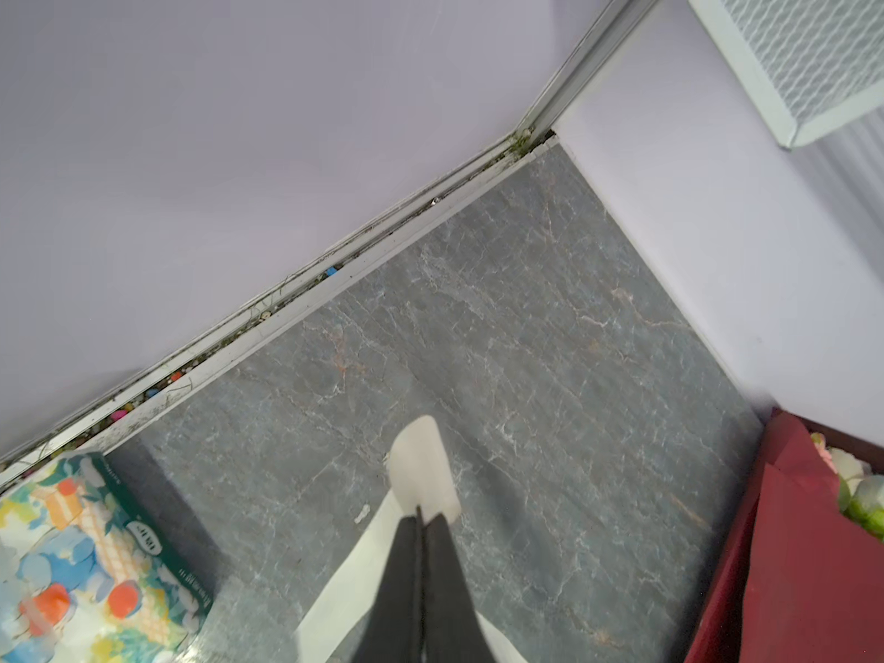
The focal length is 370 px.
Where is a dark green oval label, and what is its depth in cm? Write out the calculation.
Position in the image: (146, 539)
Edge pixels: (133, 520), (159, 554)
Size in the image = √((159 - 133)² + (554 - 520)²) = 43 px
Physical size ≈ 2.9 cm
Distance = focal length · physical size / size in the image = 370 · 2.9 / 43 = 25.0 cm
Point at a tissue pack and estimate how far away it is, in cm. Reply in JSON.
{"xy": [49, 562], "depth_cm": 21.8}
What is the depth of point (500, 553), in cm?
36.2
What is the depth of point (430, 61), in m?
0.262
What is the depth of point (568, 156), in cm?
52.1
